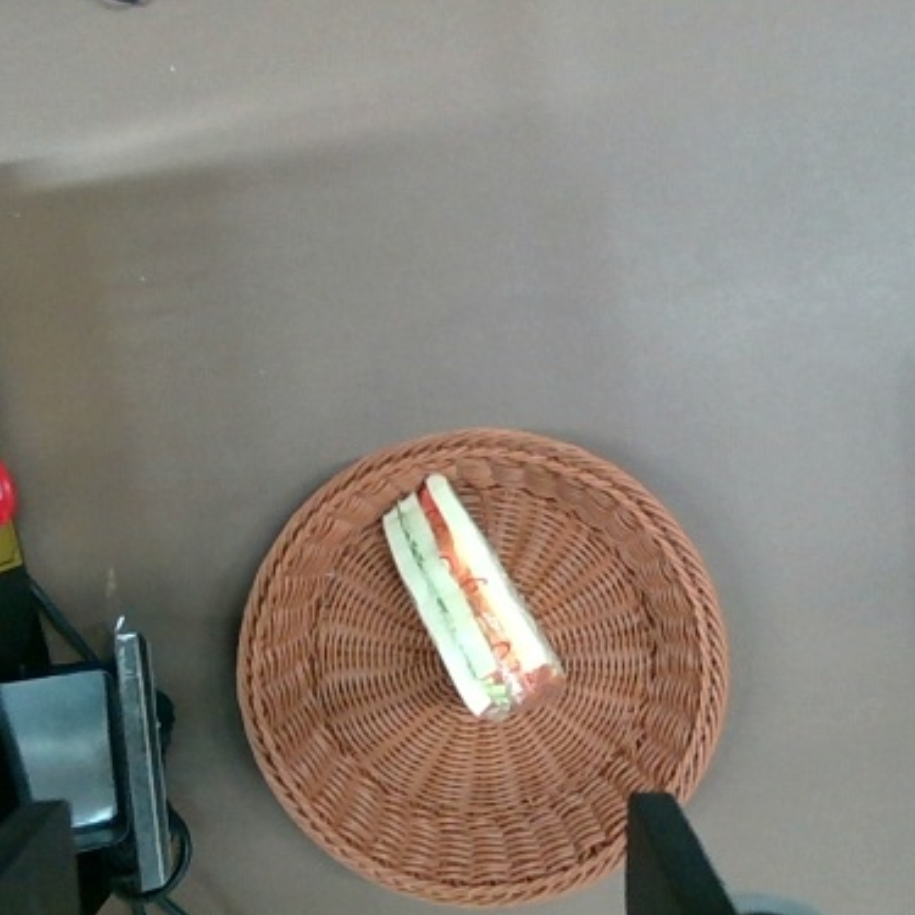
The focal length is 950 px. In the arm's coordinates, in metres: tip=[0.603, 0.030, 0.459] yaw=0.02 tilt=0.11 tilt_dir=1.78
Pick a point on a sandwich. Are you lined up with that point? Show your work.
Sandwich: at (469, 594)
Going straight down, the gripper lands at: (464, 548)
Offset right in the image ≈ 0.003 m
Offset up in the image ≈ -0.022 m
Image right, in the arm's axes = (cos(yaw), sin(yaw)) = (cos(0.02), sin(0.02)) = (1.000, 0.020)
Image up, in the arm's axes = (-sin(yaw), cos(yaw)) = (-0.020, 1.000)
Move = offset right × image right + offset up × image up = 0.003 × (1.000, 0.020) + (-0.022) × (-0.020, 1.000) = (0.003, -0.022) m
New position = tip + move = (0.603, 0.030) + (0.003, -0.022) = (0.606, 0.008) m
Length of the move = √(0.003² + (-0.022)²) = 0.022 m
Lined up (within 0.02 m)? 0.022 ≥ 0.02, so no
